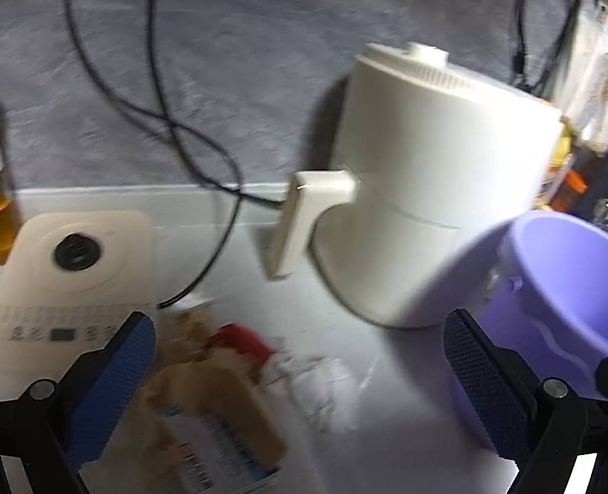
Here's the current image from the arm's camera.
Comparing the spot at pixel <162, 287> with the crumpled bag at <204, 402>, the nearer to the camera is the crumpled bag at <204, 402>.
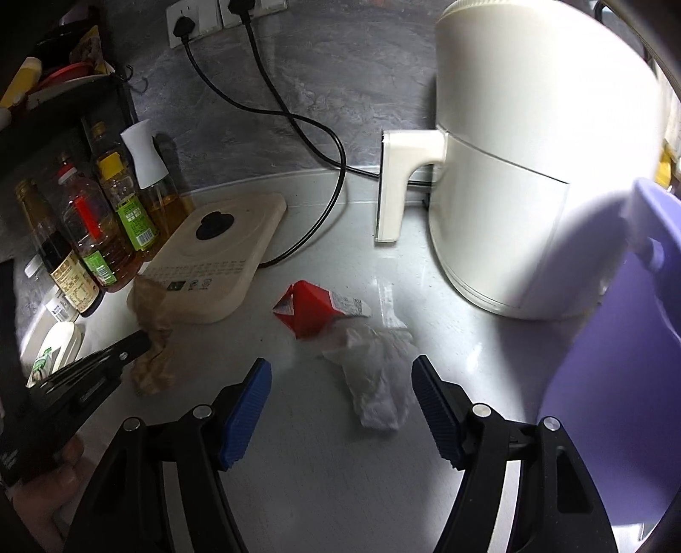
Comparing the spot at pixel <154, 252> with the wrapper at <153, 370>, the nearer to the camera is the wrapper at <153, 370>.
